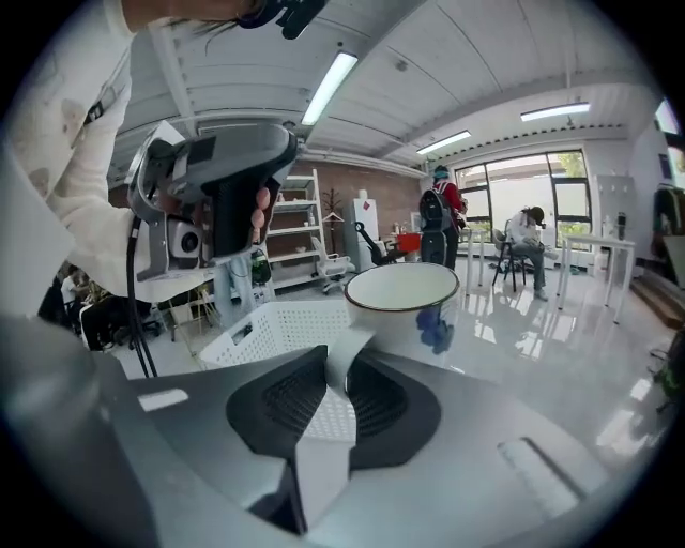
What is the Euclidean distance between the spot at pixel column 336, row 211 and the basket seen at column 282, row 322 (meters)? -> 3.29 m
